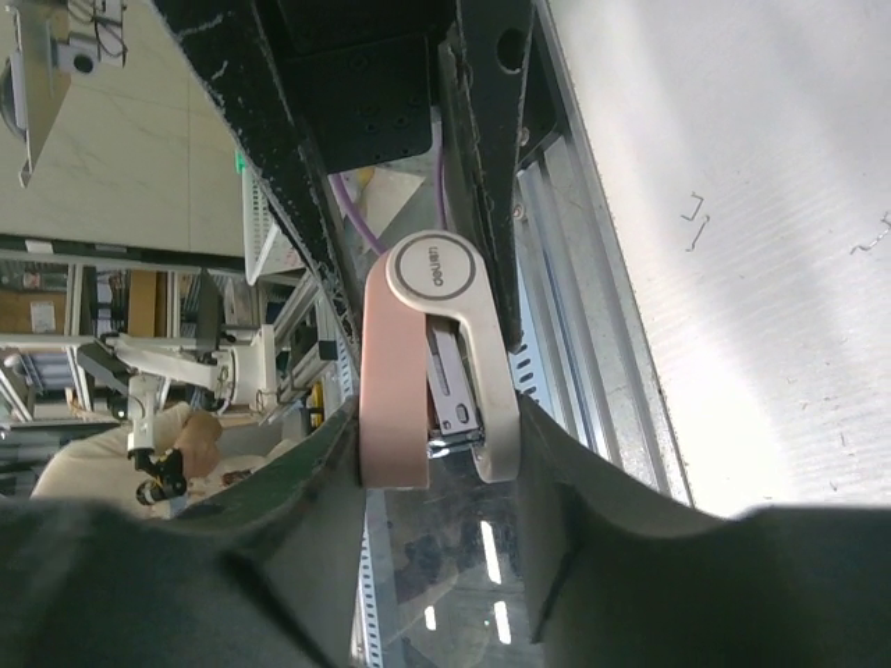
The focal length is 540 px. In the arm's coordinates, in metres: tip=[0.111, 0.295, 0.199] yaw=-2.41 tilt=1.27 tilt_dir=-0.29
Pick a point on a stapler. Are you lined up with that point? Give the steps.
Stapler: at (437, 397)
Where the gripper would land, going straight down: (793, 393)
Gap right in the image: about 0.017 m (measured in the arm's xy plane; from this camera angle, the point appears left of the landing spot)
Gap up in the image: about 0.002 m
Image right, in the arm's axes = (cos(yaw), sin(yaw)) = (cos(-2.41), sin(-2.41)) = (-0.744, -0.668)
Image up, in the arm's axes = (-sin(yaw), cos(yaw)) = (0.668, -0.744)
Move = gap right * image right + gap up * image up = 0.017 * (-0.744, -0.668) + 0.002 * (0.668, -0.744) = (-0.011, -0.013) m
Target = tip + move = (0.111, 0.295) + (-0.011, -0.013) = (0.100, 0.282) m
Length of the move = sqrt((-0.011)^2 + (-0.013)^2) = 0.017 m
Lined up (within 0.02 m)? 0.017 < 0.02, so yes
